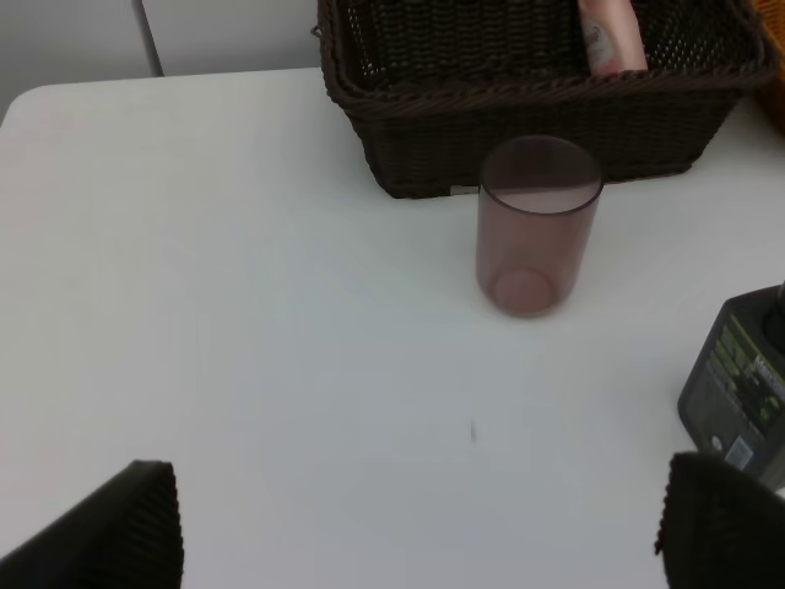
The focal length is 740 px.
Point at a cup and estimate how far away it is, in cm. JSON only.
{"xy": [536, 225], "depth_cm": 39.8}
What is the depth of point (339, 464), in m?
0.418
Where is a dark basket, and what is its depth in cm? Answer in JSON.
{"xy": [540, 111], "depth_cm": 48.8}
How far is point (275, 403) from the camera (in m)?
0.445
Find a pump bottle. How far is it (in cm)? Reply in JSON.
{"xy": [740, 393], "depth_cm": 36.4}
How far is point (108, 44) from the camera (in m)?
0.683
